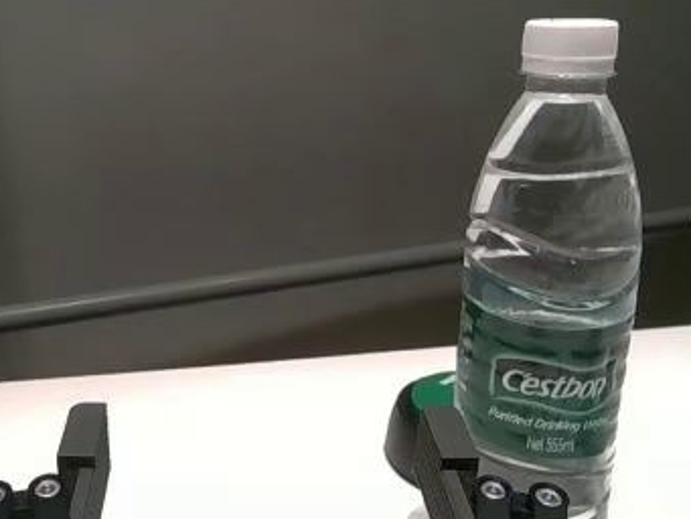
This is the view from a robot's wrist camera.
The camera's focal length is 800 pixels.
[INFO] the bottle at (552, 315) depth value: 283 mm.
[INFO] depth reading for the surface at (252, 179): 951 mm.
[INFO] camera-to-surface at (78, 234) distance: 876 mm.
